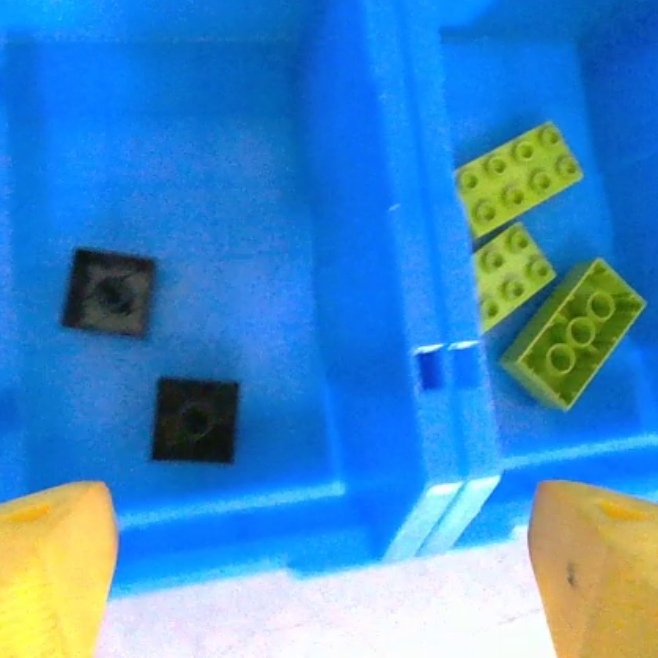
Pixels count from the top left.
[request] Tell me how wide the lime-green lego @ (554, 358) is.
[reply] 3.6 centimetres
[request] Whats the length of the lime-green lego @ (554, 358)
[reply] 6.6 centimetres
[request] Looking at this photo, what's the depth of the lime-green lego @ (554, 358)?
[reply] 27.7 centimetres
